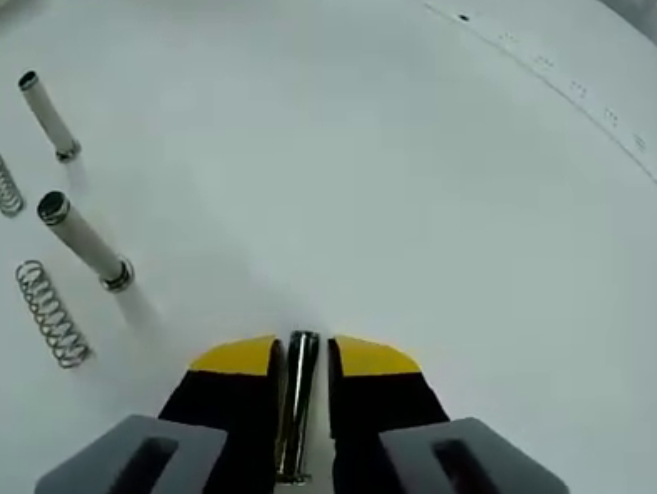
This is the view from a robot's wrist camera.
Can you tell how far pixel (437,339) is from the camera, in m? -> 0.142 meters.
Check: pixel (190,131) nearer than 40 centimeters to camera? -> Yep.
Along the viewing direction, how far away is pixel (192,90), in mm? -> 191 millimeters.
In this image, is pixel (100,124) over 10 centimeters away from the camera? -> Yep.
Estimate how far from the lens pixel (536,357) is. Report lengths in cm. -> 14.1 centimeters.
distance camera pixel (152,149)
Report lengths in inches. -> 6.6 inches.
